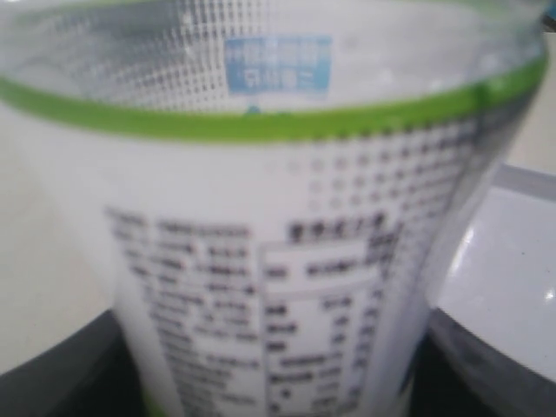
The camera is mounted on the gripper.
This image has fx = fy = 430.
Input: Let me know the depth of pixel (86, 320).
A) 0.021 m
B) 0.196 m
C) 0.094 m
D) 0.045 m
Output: B
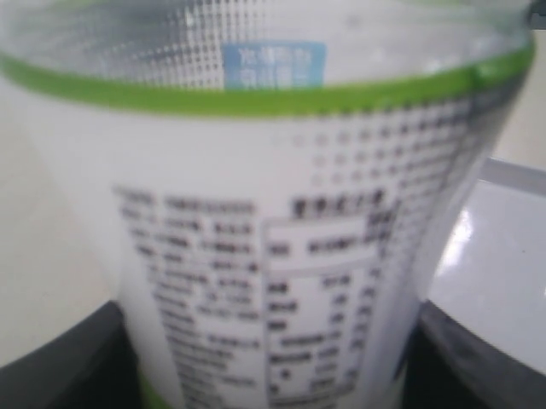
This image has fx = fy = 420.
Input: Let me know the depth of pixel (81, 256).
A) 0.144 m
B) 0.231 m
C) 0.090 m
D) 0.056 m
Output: B
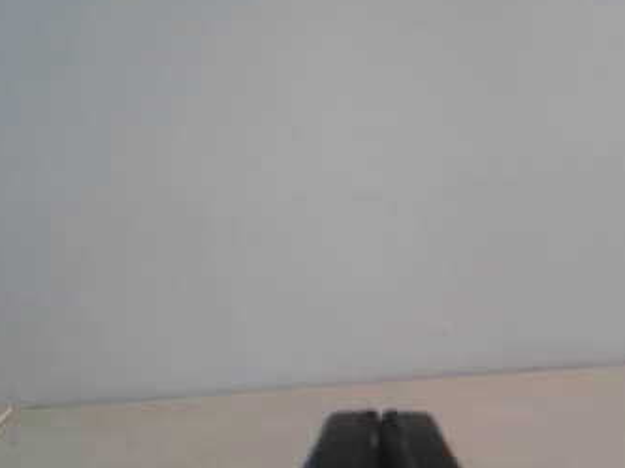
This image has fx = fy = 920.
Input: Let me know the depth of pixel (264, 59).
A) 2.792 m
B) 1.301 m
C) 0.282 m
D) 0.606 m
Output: D
